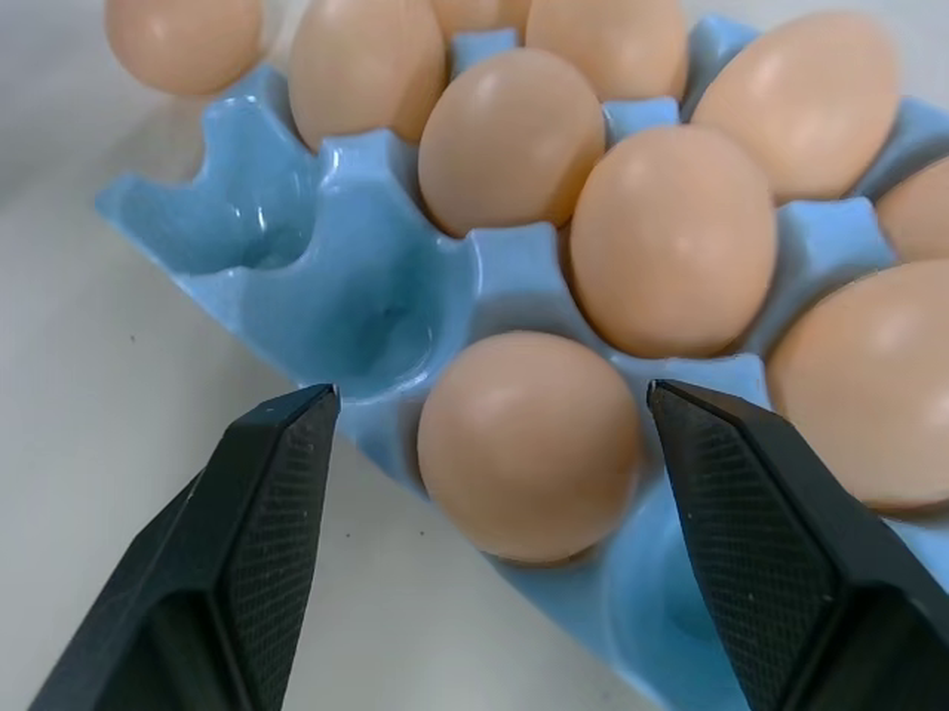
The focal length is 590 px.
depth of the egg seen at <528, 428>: 9 centimetres
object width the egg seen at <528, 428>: 4 centimetres
